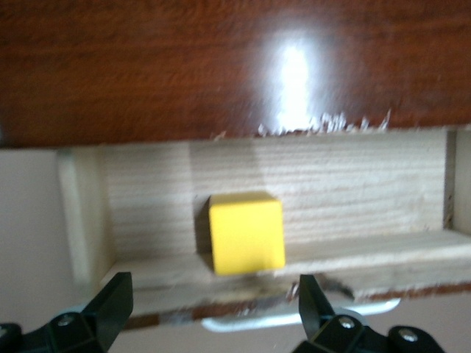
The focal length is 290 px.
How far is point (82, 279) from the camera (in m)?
0.20
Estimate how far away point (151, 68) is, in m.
0.15
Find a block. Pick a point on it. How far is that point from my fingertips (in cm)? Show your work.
Where the fingertips would meet: at (218, 281), depth ≈ 16.4 cm
Block: at (246, 220), depth ≈ 20.2 cm
Ahead = object depth - fingertip depth = 20.2 - 16.4 = 3.8 cm
Right of the fingertips ≈ 1.7 cm
Down from the fingertips ≈ -2.9 cm
Total distance = √(ahead² + right² + down²) = √(3.8² + 1.7² + (-2.9)²) = 5.1 cm
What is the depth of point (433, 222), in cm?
27.1
